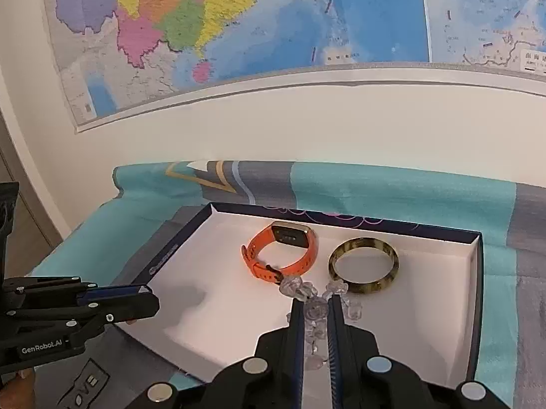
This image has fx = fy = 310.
**Teleop here, how wide is the orange watch so I can set the jaws in cm? Answer in JSON.**
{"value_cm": 6.8}

